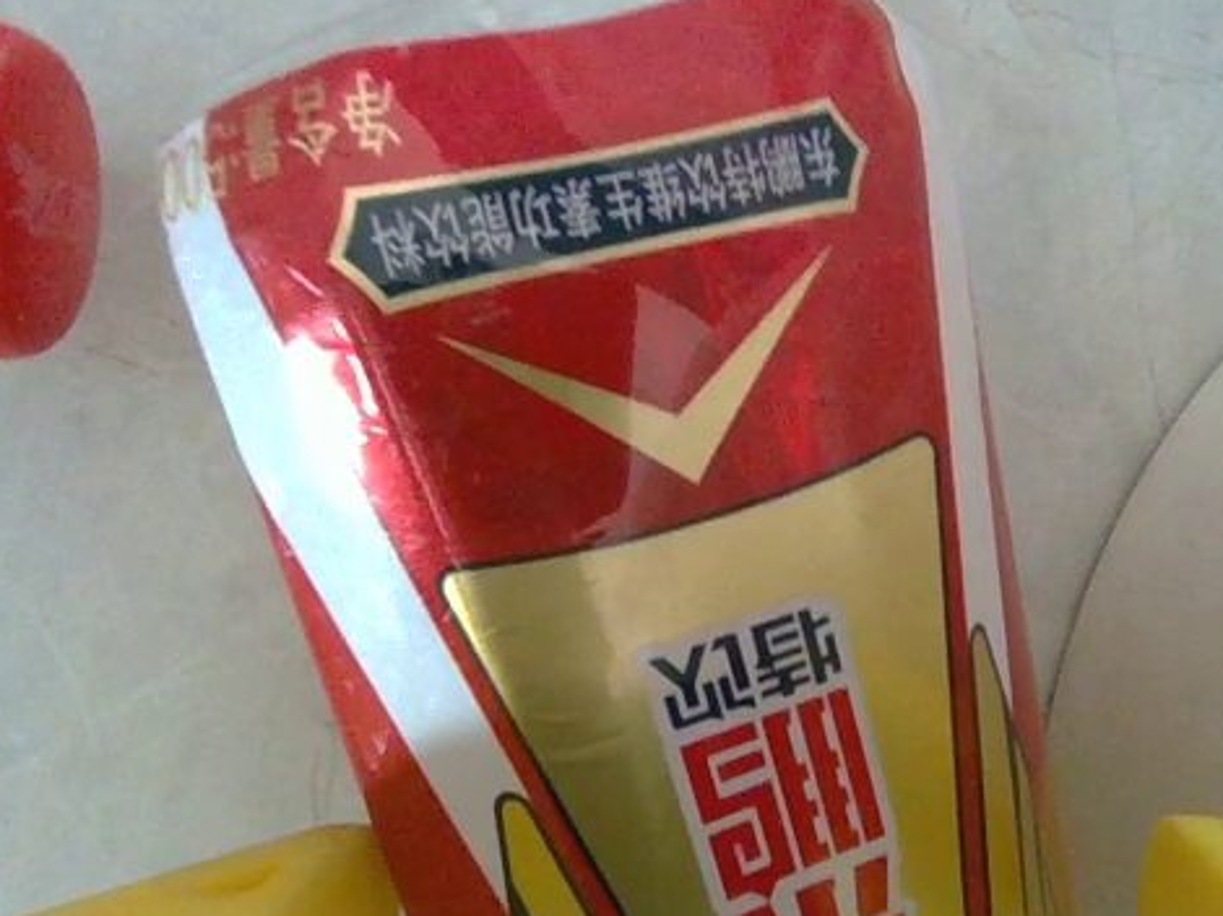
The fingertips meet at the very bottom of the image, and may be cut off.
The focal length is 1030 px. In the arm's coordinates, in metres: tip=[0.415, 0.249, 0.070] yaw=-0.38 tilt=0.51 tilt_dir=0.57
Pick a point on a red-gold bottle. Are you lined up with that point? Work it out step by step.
Red-gold bottle: at (685, 592)
Spot straight below the gripper: (766, 875)
Offset right in the image ≈ -0.011 m
Offset up in the image ≈ 0.029 m
Image right, in the arm's axes = (cos(yaw), sin(yaw)) = (cos(-0.38), sin(-0.38)) = (0.929, -0.371)
Image up, in the arm's axes = (-sin(yaw), cos(yaw)) = (0.371, 0.929)
Move = offset right × image right + offset up × image up = -0.011 × (0.929, -0.371) + 0.029 × (0.371, 0.929) = (0.001, 0.031) m
Goal = tip + move = (0.415, 0.249) + (0.001, 0.031) = (0.416, 0.280) m
Distance to move = √(0.001² + 0.031²) = 0.031 m
Lined up (within 0.02 m)? 0.031 ≥ 0.02, so no
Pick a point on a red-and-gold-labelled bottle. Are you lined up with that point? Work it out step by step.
Red-and-gold-labelled bottle: at (711, 644)
Spot straight below the gripper: (766, 875)
Offset right in the image ≈ -0.008 m
Offset up in the image ≈ 0.025 m
Image right, in the arm's axes = (cos(yaw), sin(yaw)) = (cos(-0.38), sin(-0.38)) = (0.929, -0.371)
Image up, in the arm's axes = (-sin(yaw), cos(yaw)) = (0.371, 0.929)
Move = offset right × image right + offset up × image up = -0.008 × (0.929, -0.371) + 0.025 × (0.371, 0.929) = (0.002, 0.026) m
Goal = tip + move = (0.415, 0.249) + (0.002, 0.026) = (0.417, 0.275) m
Distance to move = √(0.002² + 0.026²) = 0.026 m
Lined up (within 0.02 m)? 0.026 ≥ 0.02, so no
